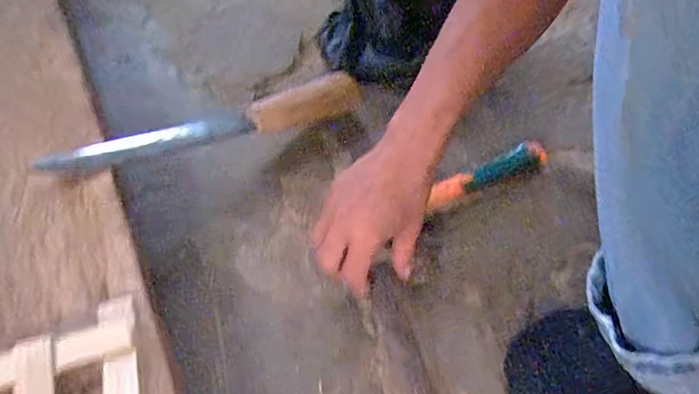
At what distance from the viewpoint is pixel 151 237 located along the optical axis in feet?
1.426

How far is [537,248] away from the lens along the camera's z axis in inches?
19.28

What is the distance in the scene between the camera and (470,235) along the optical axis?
1.622 ft

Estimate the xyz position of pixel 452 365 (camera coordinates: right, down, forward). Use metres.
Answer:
(0.086, 0.142, 0.422)

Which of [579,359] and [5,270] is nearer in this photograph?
[5,270]

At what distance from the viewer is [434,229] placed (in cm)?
49.2

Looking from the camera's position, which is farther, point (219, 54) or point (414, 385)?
point (219, 54)

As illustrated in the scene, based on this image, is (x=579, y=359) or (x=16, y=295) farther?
(x=579, y=359)

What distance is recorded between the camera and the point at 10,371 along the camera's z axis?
319 mm

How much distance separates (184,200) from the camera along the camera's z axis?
464 mm

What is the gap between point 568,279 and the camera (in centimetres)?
46.7

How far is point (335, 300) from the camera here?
445 millimetres

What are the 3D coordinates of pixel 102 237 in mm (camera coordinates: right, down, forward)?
(-195, 32, 395)

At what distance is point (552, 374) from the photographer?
16.43 inches

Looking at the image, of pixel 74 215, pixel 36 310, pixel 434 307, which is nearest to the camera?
pixel 36 310

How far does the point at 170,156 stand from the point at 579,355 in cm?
40.4

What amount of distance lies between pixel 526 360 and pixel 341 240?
18.8 cm

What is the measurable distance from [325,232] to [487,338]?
0.560ft

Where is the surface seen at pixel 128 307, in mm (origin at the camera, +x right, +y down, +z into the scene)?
(-158, 79, 359)

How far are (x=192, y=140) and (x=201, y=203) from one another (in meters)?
0.065

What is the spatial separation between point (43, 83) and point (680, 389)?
0.643m

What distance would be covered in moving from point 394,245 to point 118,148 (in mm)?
267

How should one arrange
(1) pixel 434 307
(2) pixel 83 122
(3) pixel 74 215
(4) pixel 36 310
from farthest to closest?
1. (2) pixel 83 122
2. (1) pixel 434 307
3. (3) pixel 74 215
4. (4) pixel 36 310
